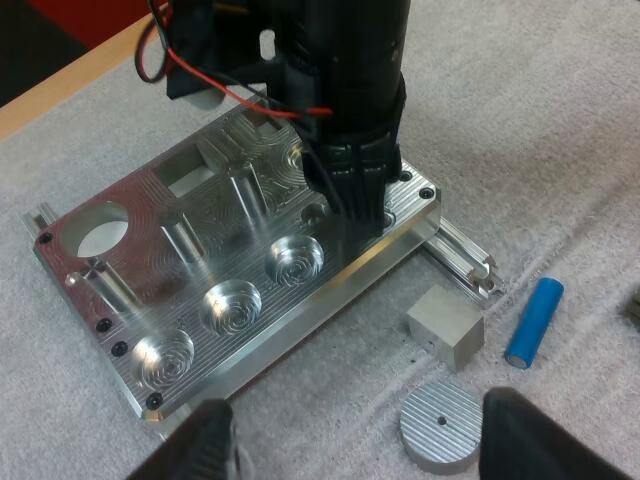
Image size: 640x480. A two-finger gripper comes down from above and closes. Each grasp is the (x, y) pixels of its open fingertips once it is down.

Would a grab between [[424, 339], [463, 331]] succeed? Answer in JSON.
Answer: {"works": false, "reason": "too_narrow"}

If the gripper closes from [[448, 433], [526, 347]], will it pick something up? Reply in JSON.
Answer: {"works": false, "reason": "misses"}

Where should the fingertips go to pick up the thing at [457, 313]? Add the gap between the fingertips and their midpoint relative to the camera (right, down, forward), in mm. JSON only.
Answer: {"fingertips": [[389, 346], [499, 325]], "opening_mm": 76, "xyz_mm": [76, 58, 414]}

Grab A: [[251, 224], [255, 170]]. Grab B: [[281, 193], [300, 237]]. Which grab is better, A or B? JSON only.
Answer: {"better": "A", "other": "finger_hits_object"}

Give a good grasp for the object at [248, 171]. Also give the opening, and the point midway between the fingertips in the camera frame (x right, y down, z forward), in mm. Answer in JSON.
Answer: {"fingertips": [[224, 199], [277, 195]], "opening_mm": 38, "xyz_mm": [-57, -37, 424]}

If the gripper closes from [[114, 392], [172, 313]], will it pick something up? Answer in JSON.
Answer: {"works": false, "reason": "misses"}

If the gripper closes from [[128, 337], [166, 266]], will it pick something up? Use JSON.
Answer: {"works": false, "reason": "misses"}

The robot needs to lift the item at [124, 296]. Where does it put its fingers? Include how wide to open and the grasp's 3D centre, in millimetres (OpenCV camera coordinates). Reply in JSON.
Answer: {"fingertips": [[90, 311], [138, 272]], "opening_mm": 38, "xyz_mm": [-140, 26, 395]}

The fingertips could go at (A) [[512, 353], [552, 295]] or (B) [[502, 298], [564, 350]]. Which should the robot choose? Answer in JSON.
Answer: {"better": "B", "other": "too_narrow"}

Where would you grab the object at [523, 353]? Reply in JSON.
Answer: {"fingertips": [[505, 311], [563, 335]]}

